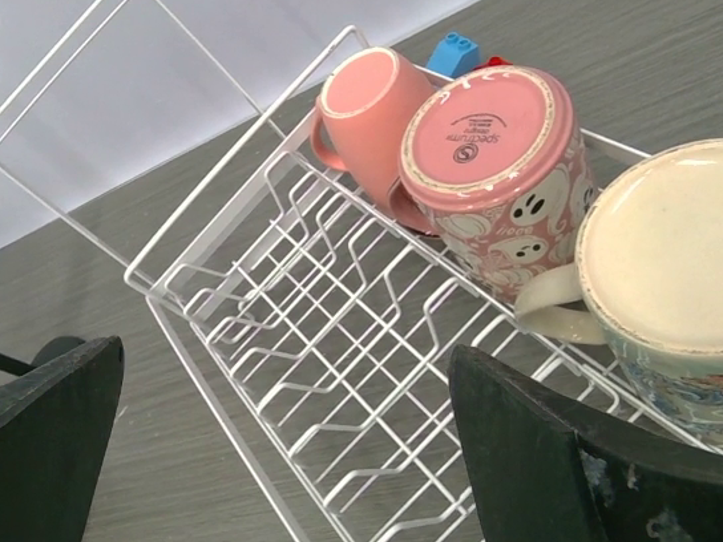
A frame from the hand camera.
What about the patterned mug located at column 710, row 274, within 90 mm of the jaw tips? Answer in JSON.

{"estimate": false}

